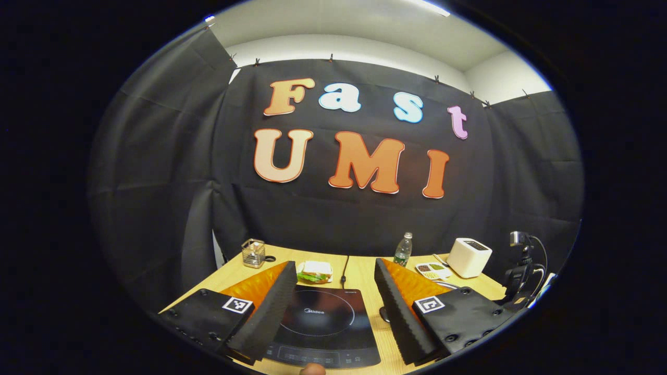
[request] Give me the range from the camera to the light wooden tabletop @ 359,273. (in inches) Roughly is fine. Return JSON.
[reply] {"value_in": 24}
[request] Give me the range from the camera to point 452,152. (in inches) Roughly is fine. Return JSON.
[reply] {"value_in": 30}
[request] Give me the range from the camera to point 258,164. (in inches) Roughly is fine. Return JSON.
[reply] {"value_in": 32}
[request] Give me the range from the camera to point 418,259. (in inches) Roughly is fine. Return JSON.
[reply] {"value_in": 29}
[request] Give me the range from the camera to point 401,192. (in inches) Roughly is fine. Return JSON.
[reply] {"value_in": 32}
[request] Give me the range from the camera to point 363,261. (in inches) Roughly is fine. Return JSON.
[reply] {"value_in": 29}
